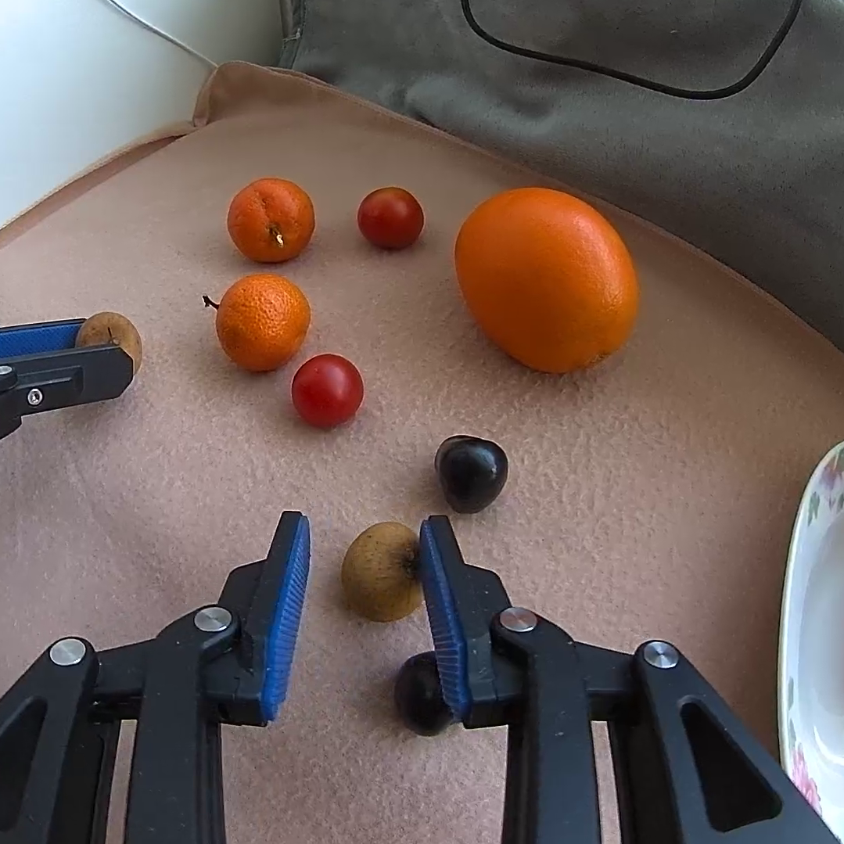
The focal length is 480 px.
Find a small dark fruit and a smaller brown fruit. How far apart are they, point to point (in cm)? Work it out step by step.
Small dark fruit: pixel (471, 468), depth ~ 13.5 cm
Smaller brown fruit: pixel (105, 327), depth ~ 15.7 cm
Difference across the image ~ 13.2 cm
Depth difference = 15.7 - 13.5 = 2.2 cm
Total distance = sqrt(difference across the image**2 + depth difference**2) = sqrt(13.2**2 + 2.2**2) = 13.4 cm
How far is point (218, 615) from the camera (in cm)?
7.7
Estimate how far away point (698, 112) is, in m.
0.15
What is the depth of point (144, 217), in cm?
25.0
